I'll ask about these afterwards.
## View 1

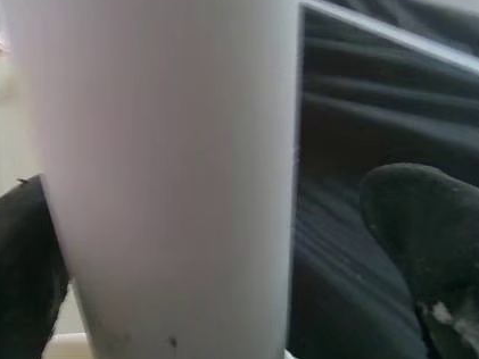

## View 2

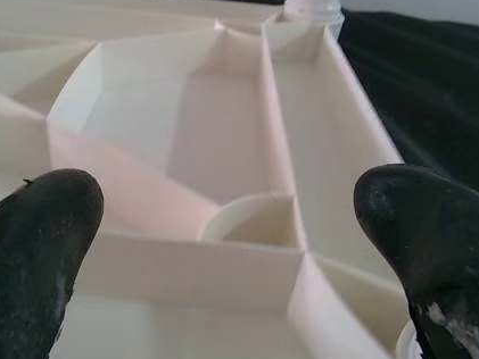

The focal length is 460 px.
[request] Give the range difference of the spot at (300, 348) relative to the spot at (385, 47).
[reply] -34.5 centimeters
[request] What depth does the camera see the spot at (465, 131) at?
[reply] 39.3 centimeters
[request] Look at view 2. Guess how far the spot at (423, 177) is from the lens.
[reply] 9.1 centimeters
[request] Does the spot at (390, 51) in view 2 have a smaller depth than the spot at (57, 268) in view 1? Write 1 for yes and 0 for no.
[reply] 0
